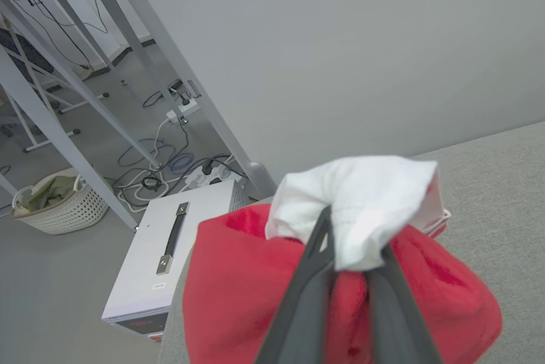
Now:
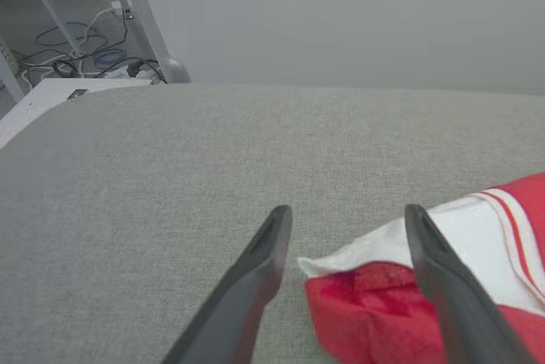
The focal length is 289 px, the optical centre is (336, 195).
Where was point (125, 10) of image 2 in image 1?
[180, 117]
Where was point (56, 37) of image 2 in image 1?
[134, 156]
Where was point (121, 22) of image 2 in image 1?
[179, 127]
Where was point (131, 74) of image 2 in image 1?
[206, 172]
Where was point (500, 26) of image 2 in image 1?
[525, 55]
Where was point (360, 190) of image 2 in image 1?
[474, 257]
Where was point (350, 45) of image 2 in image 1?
[395, 109]
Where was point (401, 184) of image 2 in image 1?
[503, 243]
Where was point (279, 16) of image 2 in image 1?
[332, 107]
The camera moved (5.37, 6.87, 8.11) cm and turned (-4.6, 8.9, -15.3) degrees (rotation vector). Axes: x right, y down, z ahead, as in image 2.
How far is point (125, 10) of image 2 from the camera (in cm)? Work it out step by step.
In image 1: (180, 117)
Lens distortion: too large to triangulate
Depth by eye ≈ 117.9 cm
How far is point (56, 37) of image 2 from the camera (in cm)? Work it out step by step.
In image 1: (134, 156)
Lens distortion: too large to triangulate
Depth by eye ≈ 106.0 cm
